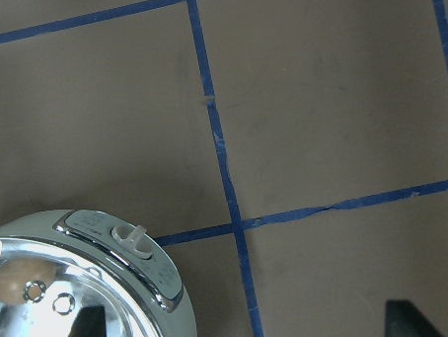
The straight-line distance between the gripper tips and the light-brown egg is 0.300 m.
